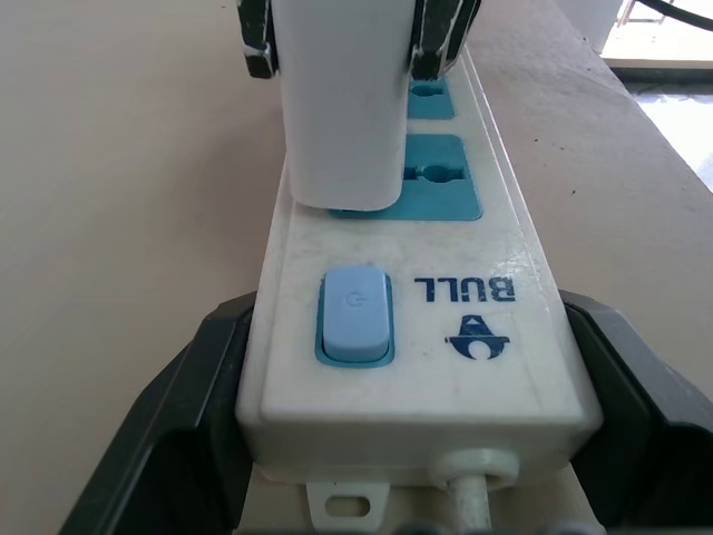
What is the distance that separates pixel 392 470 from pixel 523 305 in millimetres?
38

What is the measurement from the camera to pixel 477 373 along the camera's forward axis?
72 mm

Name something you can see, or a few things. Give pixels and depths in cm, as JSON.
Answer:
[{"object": "pale blue switch", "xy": [354, 314], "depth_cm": 7.4}, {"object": "blue socket", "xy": [448, 198], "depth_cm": 9.7}]

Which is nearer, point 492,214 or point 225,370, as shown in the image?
point 225,370

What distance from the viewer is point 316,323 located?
0.08 m

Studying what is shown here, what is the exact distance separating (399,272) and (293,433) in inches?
1.35

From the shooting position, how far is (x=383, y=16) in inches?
2.57

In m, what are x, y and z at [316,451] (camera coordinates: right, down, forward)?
(-0.007, 0.031, 0.073)

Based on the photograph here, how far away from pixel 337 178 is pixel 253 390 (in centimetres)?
4.2

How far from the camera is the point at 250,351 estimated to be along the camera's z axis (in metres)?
0.07

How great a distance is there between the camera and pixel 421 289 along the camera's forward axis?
0.08 metres

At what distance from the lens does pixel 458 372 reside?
0.07 meters

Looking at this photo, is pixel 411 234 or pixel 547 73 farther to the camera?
pixel 547 73

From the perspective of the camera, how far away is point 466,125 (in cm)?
11.9

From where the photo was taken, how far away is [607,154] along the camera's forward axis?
0.543 feet

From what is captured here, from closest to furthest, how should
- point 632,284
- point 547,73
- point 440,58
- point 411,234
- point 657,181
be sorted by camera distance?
point 440,58 → point 411,234 → point 632,284 → point 657,181 → point 547,73

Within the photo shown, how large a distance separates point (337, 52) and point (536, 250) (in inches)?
2.11

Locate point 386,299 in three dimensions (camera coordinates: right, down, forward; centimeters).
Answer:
(0.5, 0.5, 7.7)
